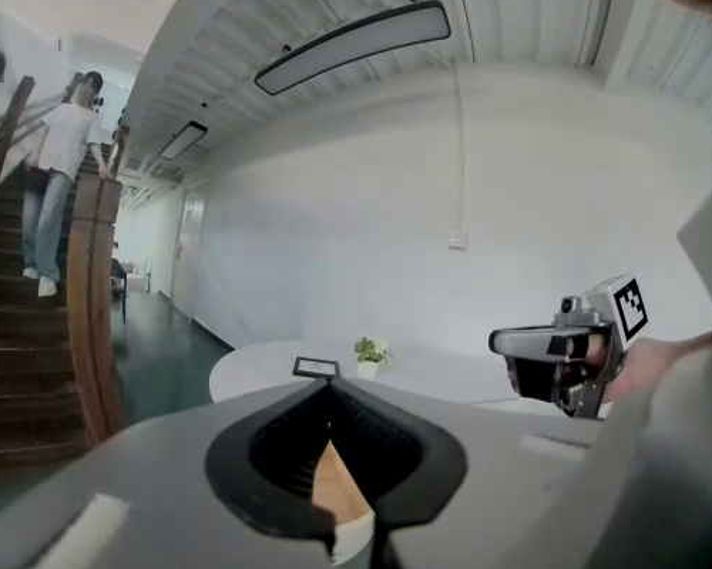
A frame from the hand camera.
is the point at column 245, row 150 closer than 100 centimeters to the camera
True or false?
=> False.
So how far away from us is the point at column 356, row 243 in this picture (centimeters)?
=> ~134.9 centimeters.
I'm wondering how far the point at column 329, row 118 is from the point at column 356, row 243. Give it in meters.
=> ~1.095 meters.
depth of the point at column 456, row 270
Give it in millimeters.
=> ~1093 millimeters.
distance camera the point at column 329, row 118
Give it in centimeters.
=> ~144.8 centimeters.
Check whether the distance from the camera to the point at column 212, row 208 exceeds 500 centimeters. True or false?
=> False.
